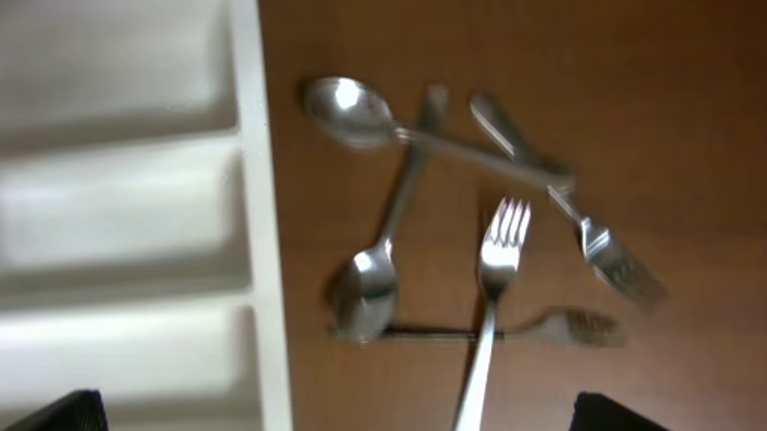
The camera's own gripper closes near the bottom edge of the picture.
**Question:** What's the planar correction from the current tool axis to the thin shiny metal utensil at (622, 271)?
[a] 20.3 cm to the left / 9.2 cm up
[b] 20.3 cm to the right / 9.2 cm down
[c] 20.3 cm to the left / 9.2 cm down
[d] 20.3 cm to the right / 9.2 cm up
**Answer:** [b] 20.3 cm to the right / 9.2 cm down

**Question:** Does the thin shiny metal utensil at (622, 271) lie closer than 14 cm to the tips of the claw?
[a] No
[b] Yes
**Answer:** [a] No

